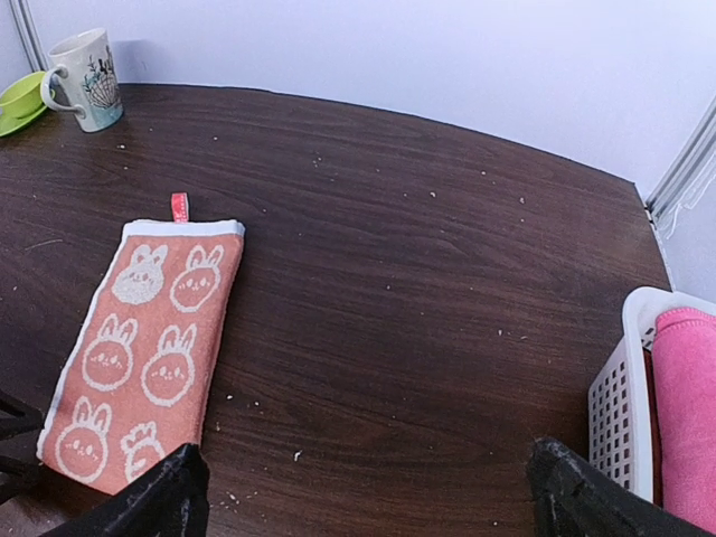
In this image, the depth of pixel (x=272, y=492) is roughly 8.8 inches.
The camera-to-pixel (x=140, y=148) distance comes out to 16.7 inches.
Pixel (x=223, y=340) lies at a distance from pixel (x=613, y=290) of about 15.6 inches.
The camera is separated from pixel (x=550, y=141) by 19.1 inches.
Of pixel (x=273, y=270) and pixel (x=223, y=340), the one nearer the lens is pixel (x=223, y=340).
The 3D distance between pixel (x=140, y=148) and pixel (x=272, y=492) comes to 17.2 inches.
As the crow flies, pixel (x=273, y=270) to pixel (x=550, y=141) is 16.7 inches.
